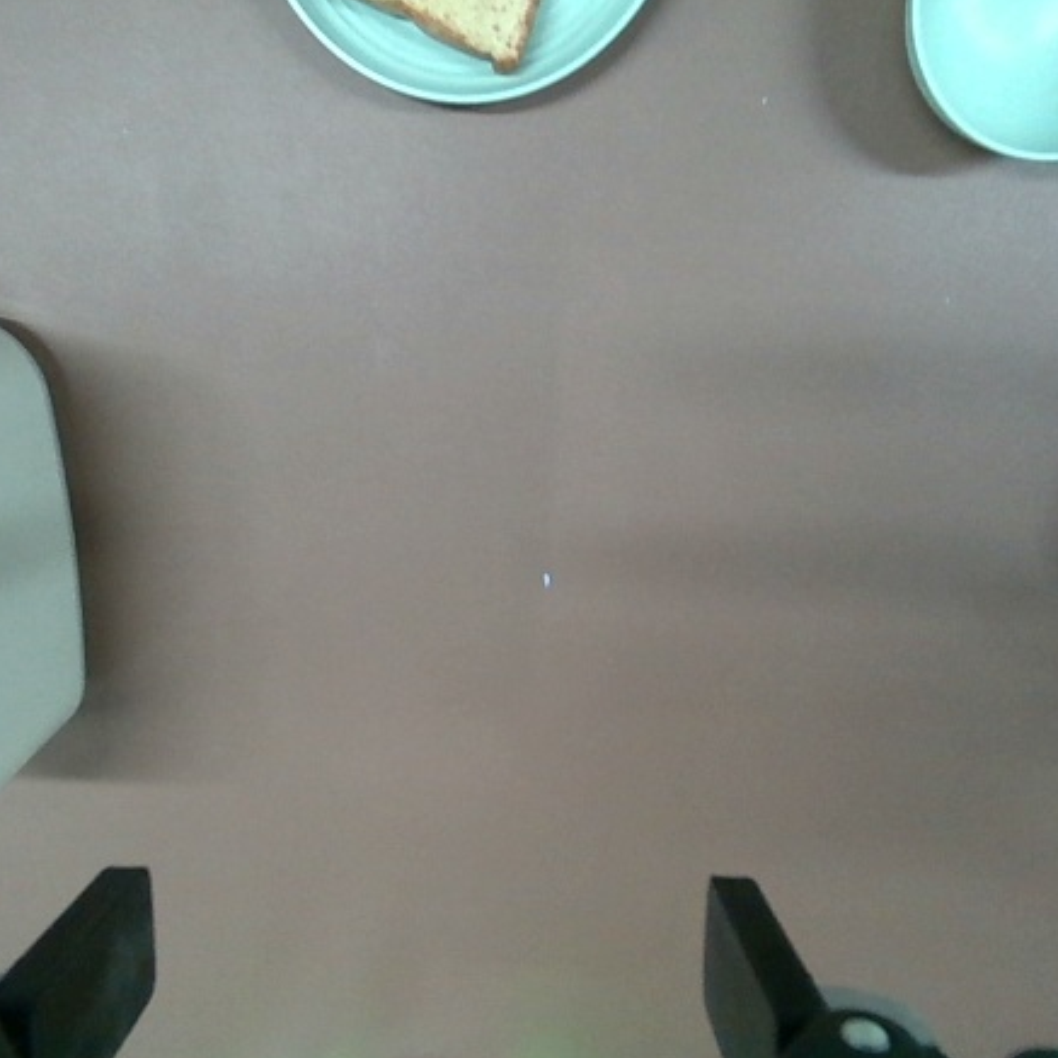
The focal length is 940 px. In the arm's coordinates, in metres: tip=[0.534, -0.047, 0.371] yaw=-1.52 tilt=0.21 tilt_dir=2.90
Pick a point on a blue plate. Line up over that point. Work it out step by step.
Blue plate: pixel (381, 59)
Where the gripper would land: (510, 489)
Gap right in the image ~ -0.058 m
Gap up in the image ~ 0.213 m
Image right, in the arm's axes = (cos(yaw), sin(yaw)) = (cos(-1.52), sin(-1.52)) = (0.051, -0.999)
Image up, in the arm's axes = (-sin(yaw), cos(yaw)) = (0.999, 0.051)
Move = gap right * image right + gap up * image up = -0.058 * (0.051, -0.999) + 0.213 * (0.999, 0.051) = (0.210, 0.069) m
New position = tip + move = (0.534, -0.047) + (0.210, 0.069) = (0.744, 0.022) m
Length of the move = sqrt(0.210**2 + 0.069**2) = 0.221 m
Already lined up (within 0.02 m)? 0.221 >= 0.02, so no
